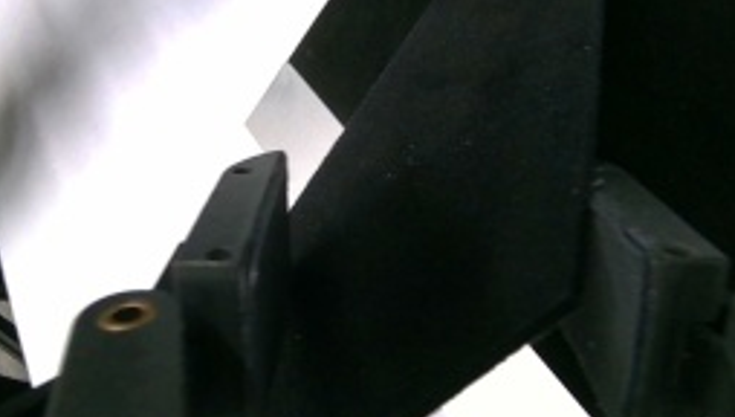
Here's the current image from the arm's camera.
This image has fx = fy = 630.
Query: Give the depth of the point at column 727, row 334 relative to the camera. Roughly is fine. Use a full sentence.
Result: The estimated depth of the point at column 727, row 334 from the camera is 3 inches.
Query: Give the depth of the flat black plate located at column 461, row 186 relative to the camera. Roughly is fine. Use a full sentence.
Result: The estimated depth of the flat black plate located at column 461, row 186 from the camera is 3 inches.
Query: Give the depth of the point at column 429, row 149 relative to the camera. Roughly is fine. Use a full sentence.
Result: The estimated depth of the point at column 429, row 149 from the camera is 4 inches.
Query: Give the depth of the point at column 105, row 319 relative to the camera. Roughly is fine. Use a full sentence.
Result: The estimated depth of the point at column 105, row 319 from the camera is 3 inches.
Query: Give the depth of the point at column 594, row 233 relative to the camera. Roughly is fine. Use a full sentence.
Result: The estimated depth of the point at column 594, row 233 from the camera is 3 inches.
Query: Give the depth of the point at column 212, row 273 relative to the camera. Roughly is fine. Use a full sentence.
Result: The estimated depth of the point at column 212, row 273 from the camera is 3 inches.
